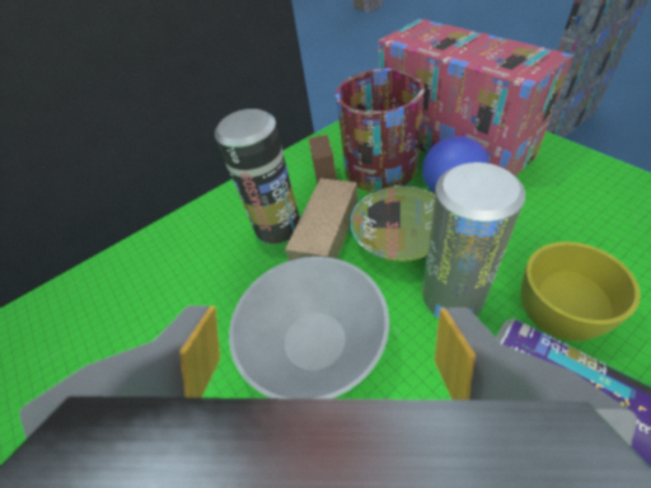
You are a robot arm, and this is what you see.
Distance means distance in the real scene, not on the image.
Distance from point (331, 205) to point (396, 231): 7.3cm
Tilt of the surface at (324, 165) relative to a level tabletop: 90 degrees
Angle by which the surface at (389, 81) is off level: 90 degrees
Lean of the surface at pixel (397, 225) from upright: 90 degrees
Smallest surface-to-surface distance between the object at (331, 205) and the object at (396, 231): 0.7cm
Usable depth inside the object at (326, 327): 3.6cm
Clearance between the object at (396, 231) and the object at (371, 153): 2.5cm
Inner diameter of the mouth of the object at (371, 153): 8.4cm
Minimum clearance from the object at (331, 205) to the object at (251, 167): 0.9cm
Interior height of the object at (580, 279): 3.0cm
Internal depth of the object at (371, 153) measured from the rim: 10.1cm
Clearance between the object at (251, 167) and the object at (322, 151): 4.0cm
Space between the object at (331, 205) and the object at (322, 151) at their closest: 0.6cm
